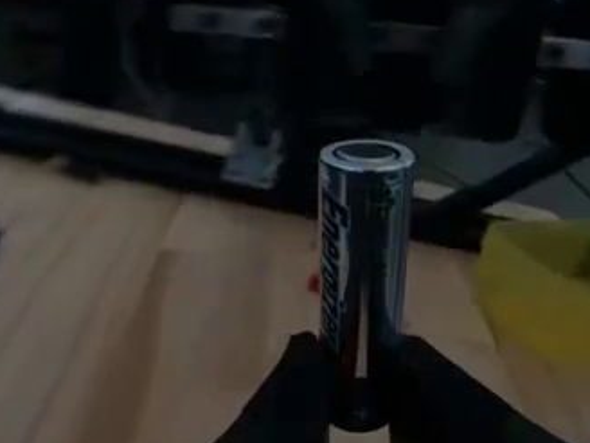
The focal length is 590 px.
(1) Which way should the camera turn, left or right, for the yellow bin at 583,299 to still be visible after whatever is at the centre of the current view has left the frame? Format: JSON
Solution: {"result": "right"}
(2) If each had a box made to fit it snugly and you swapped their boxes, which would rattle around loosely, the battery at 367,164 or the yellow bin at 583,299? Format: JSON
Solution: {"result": "the battery"}
